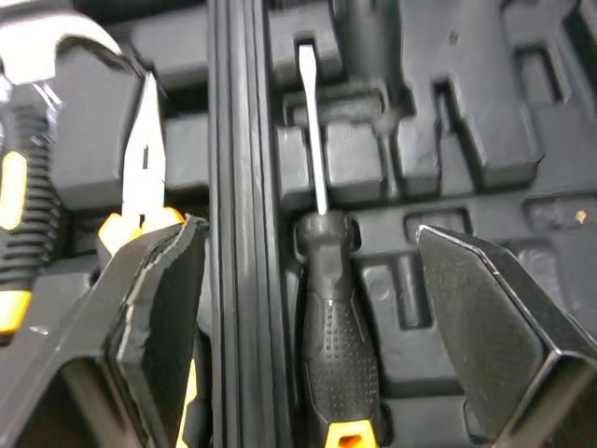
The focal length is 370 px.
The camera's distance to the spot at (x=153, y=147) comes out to 15.6 centimeters.
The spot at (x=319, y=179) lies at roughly 14.4 centimeters from the camera.
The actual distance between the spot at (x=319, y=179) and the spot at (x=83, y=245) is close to 11.3 centimeters.
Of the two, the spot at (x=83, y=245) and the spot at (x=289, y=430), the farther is the spot at (x=83, y=245).
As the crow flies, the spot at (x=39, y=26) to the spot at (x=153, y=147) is 9.9 centimeters.
